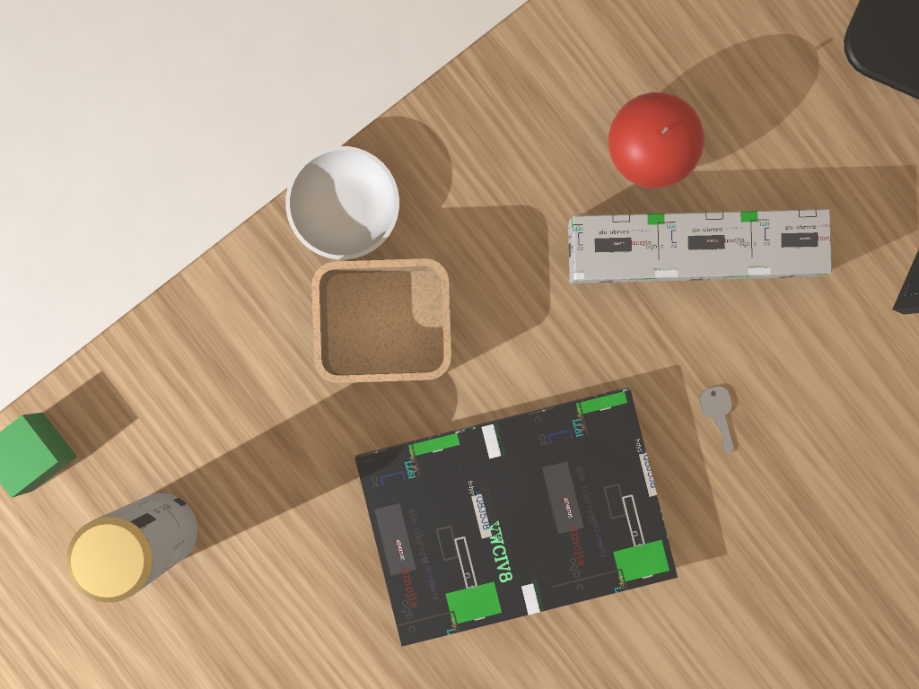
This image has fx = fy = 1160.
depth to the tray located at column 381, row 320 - 33.4 inches
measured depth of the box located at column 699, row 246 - 32.0 inches
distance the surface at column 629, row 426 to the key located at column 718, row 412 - 2.8 inches
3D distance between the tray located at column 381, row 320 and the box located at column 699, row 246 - 9.2 inches
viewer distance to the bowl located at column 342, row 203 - 33.4 inches
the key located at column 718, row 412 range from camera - 33.4 inches
